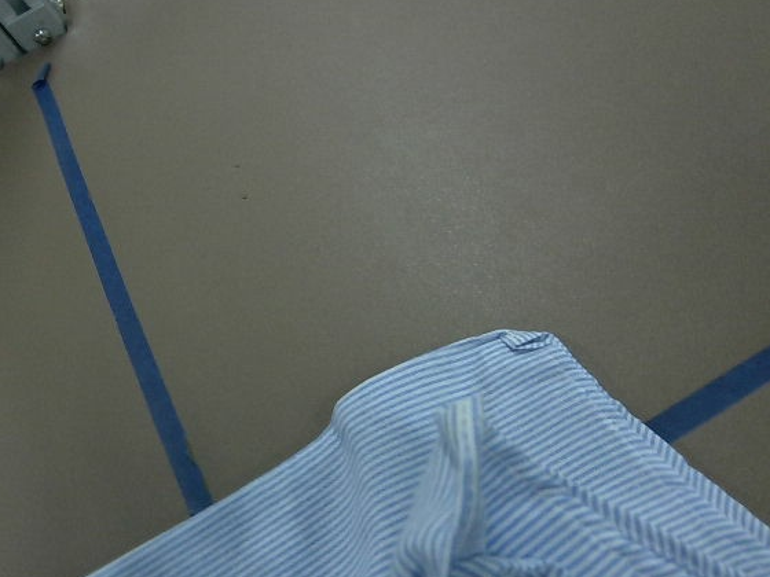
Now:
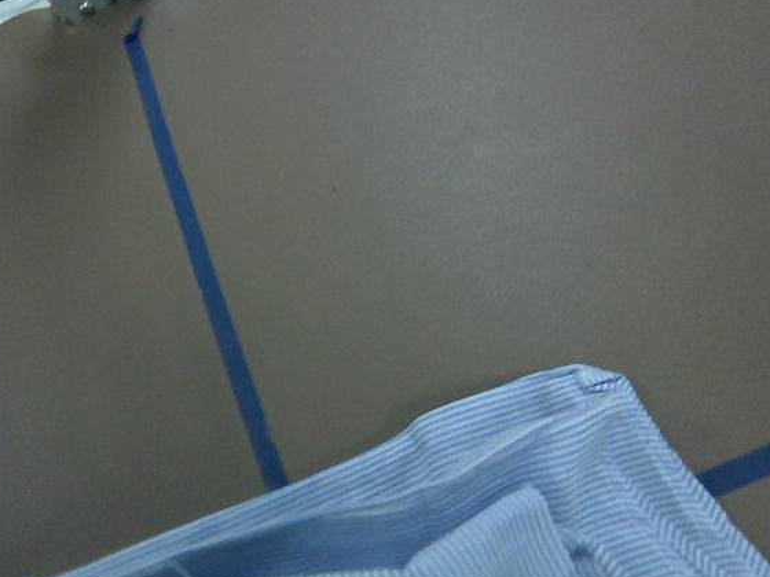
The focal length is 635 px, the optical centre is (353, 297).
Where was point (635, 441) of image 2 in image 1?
[575, 394]
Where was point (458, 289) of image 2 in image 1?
[377, 274]
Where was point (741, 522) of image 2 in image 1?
[700, 463]
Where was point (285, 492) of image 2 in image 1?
[210, 513]
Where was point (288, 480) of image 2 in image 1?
[212, 496]
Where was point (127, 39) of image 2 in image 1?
[36, 85]
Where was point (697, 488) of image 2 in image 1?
[647, 434]
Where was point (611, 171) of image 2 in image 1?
[517, 140]
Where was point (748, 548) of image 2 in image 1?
[712, 489]
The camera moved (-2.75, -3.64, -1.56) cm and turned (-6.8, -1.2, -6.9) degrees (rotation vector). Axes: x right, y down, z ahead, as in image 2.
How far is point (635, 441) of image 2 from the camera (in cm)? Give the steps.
Match in image 1: (575, 394)
Lens distortion: small
Without the rotation = (575, 394) rotated by (6.8, 1.2, 6.9) degrees = (578, 345)
Parallax in y = 345 - 441 = -96 px
Pixels from centre = 345 - 297 = 48 px
Depth = (focal length * move down - pixels from centre * move ahead) / parallax = (635 * (-3.64) - 48 * (-1.56)) / (-96) = (-2311.4 - (-74.88)) / (-96) = -2236.52 / (-96) = 23.3 cm
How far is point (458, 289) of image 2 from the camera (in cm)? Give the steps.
Match in image 1: (377, 274)
Lens distortion: small
Without the rotation = (377, 274) rotated by (6.8, 1.2, 6.9) degrees = (398, 202)
Parallax in y = 202 - 289 = -87 px
Pixels from centre = 202 - 297 = -95 px
Depth = (focal length * move down - pixels from centre * move ahead) / parallax = (635 * (-3.64) - (-95) * (-1.56)) / (-87) = (-2311.4 - 148.2) / (-87) = -2459.6 / (-87) = 28.3 cm
